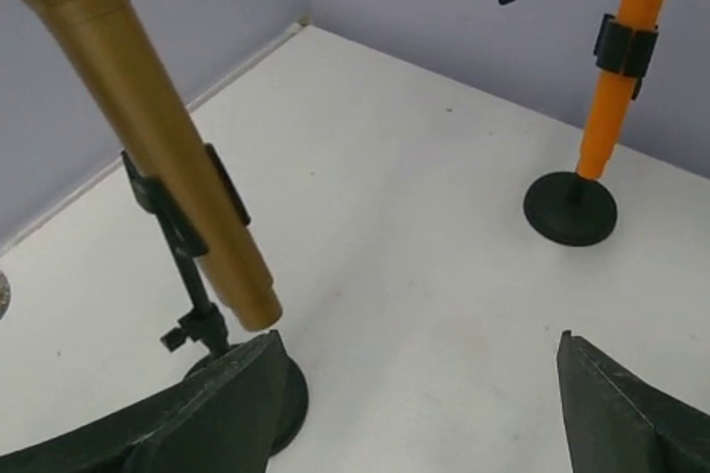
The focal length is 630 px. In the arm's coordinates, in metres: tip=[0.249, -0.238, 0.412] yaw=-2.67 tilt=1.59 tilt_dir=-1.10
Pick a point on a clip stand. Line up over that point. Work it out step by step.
Clip stand: at (204, 325)
Where the gripper would land: below the picture
Gap right in the picture ≈ -0.146 m
Gap up in the picture ≈ 0.174 m
Picture right, in the arm's axes = (cos(yaw), sin(yaw)) = (cos(-2.67), sin(-2.67)) = (-0.891, -0.454)
Picture up, in the arm's axes = (-sin(yaw), cos(yaw)) = (0.454, -0.891)
Move = gap right × picture right + gap up × picture up = -0.146 × (-0.891, -0.454) + 0.174 × (0.454, -0.891) = (0.209, -0.089) m
Goal = tip + move = (0.249, -0.238) + (0.209, -0.089) = (0.458, -0.327) m
Distance to move = √(0.209² + (-0.089)²) = 0.227 m
Lined up already (within 0.02 m)? 0.227 ≥ 0.02, so no
